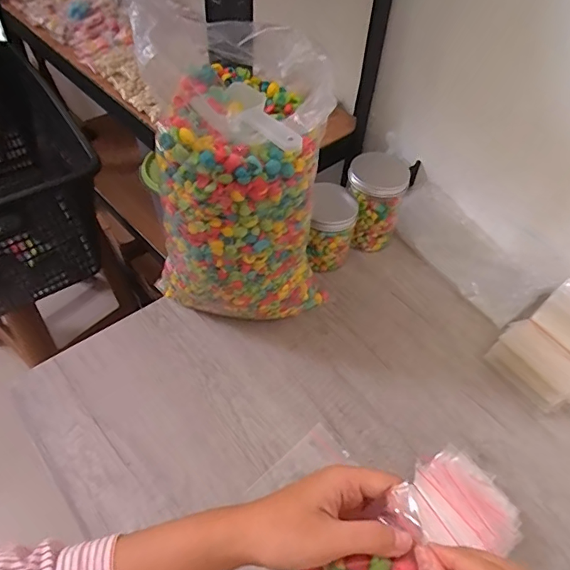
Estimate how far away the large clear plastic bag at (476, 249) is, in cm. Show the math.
Edges: (402, 199), (525, 309)
Actual size ≈ 26.3 cm
Size in pixels = sqrt((525 - 402)^2 + (309 - 199)^2) = 165 px
Focal length ≈ 470 px
Depth = focal length * actual size / size in pixels = 470 * 26.3 / 165 = 74.9 cm
